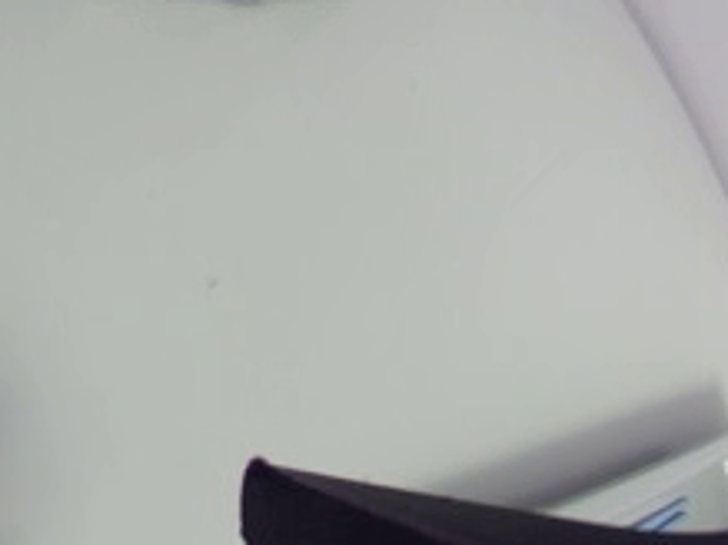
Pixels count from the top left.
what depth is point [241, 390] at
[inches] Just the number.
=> 7.9
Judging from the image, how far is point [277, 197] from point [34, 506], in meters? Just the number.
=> 0.125
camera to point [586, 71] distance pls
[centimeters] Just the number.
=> 50.1
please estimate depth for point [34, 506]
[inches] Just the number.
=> 5.9
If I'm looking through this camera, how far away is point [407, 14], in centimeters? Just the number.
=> 35.4
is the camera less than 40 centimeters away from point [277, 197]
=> yes
